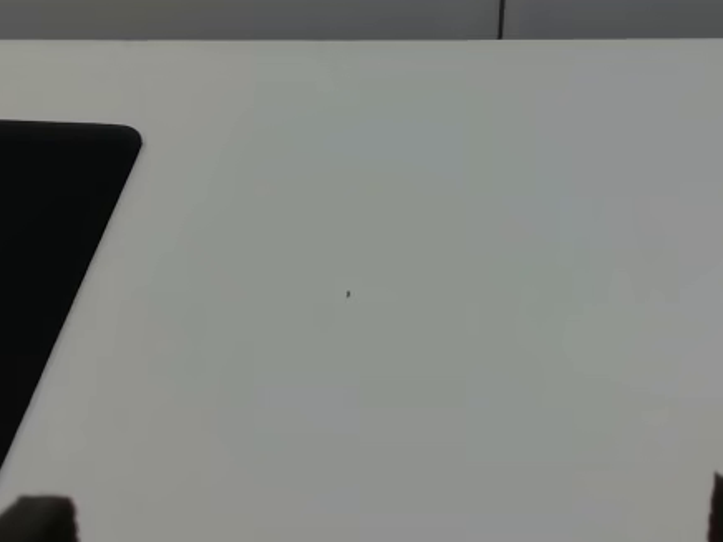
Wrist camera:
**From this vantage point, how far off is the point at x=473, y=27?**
The point at x=473, y=27 sits about 73.1 cm away.

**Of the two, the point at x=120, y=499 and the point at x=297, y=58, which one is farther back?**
The more distant is the point at x=297, y=58.

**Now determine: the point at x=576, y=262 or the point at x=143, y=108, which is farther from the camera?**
The point at x=143, y=108, by depth.

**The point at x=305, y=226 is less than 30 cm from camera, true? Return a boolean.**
false

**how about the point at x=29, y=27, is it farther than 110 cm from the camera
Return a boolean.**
false

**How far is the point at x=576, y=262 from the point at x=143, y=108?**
Best guess: 29.2 cm.

